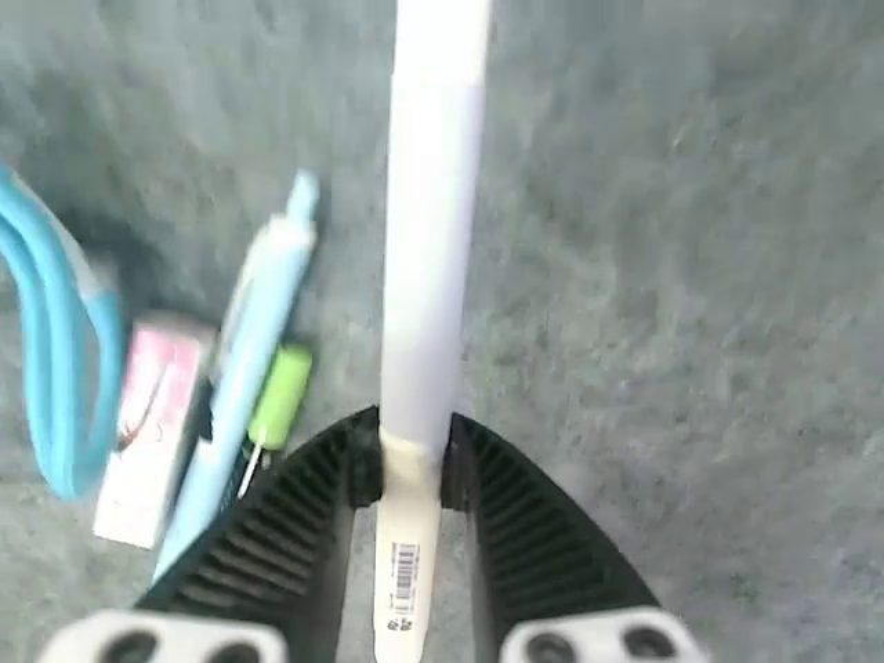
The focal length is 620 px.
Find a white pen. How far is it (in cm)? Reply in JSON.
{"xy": [430, 209], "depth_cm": 9.8}
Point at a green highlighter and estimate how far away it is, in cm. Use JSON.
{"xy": [282, 394], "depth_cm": 15.6}
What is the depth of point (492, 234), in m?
0.157
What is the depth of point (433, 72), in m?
0.090
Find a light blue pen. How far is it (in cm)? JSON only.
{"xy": [257, 316], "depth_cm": 15.4}
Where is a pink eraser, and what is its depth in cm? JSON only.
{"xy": [149, 428], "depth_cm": 15.4}
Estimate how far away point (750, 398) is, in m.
0.168
